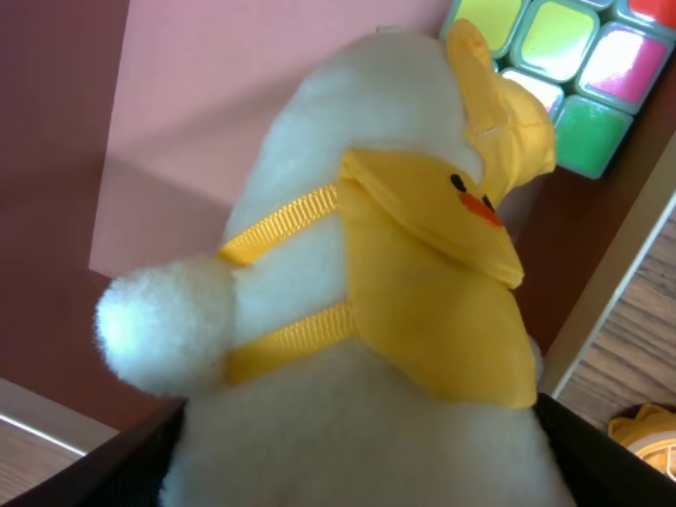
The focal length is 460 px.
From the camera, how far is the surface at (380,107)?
9.4cm.
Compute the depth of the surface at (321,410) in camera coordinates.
6.9cm.
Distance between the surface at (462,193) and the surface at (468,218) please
0.7cm.
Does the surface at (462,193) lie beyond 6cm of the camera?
Yep.
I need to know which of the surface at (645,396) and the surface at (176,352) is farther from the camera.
The surface at (645,396).
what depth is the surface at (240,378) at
7.8cm.
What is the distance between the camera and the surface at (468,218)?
8.3cm.
